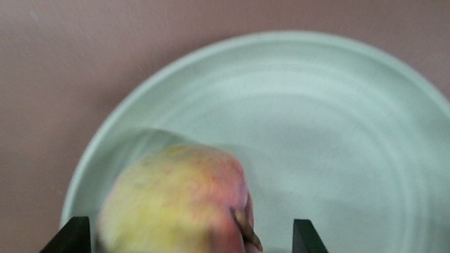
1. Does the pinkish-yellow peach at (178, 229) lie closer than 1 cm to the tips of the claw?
No.
